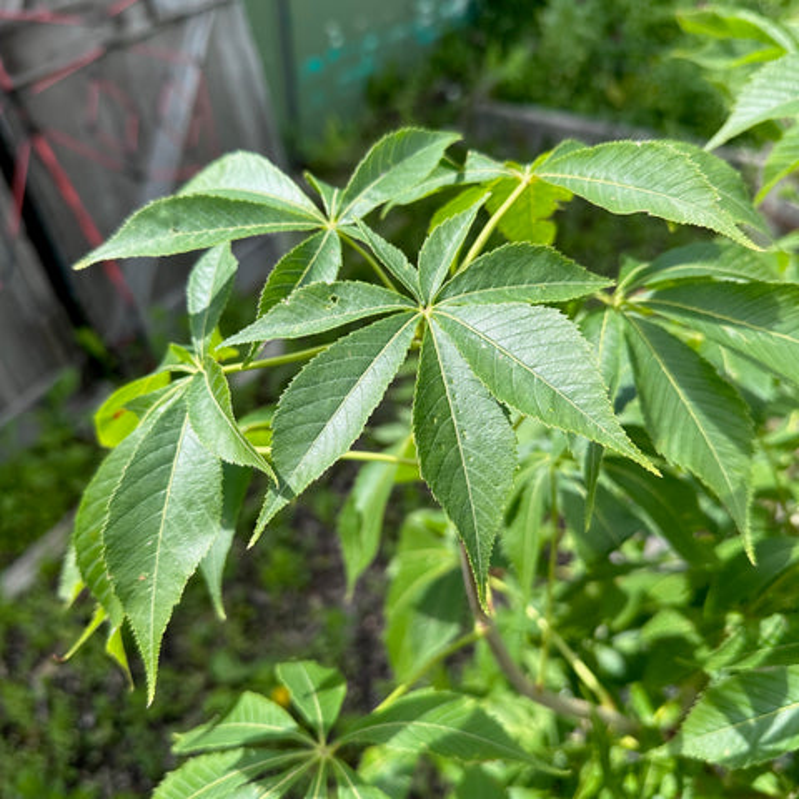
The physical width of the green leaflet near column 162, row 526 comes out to 4.4 cm.
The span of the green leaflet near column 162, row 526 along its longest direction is 12.0 cm.
